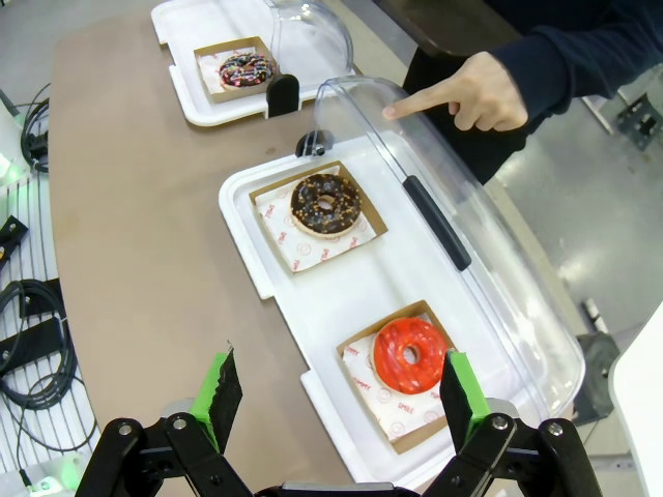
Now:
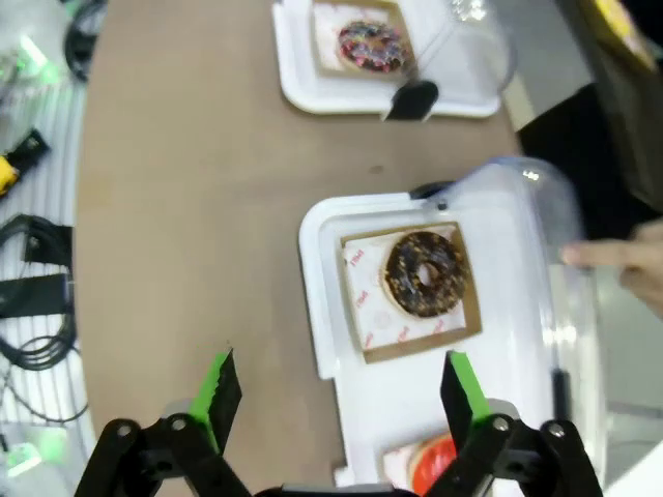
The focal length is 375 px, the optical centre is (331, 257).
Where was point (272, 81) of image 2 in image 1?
[179, 117]
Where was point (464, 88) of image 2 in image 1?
[319, 73]
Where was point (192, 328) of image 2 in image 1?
[156, 296]
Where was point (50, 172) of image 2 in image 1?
[31, 246]
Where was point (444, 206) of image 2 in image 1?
[323, 150]
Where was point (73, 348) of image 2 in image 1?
[74, 377]
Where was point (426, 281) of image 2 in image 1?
[326, 207]
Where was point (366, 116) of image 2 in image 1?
[253, 117]
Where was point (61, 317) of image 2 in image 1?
[60, 354]
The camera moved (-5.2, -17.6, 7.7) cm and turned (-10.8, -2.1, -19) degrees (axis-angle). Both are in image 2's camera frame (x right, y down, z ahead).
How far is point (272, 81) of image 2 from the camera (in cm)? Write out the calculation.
Same point in image 1: (179, 117)
Lens distortion: too large to triangulate
Depth by eye ≈ 42.4 cm
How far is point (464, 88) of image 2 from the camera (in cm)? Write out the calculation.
Same point in image 1: (319, 73)
Lens distortion: too large to triangulate
Depth by eye ≈ 42.4 cm
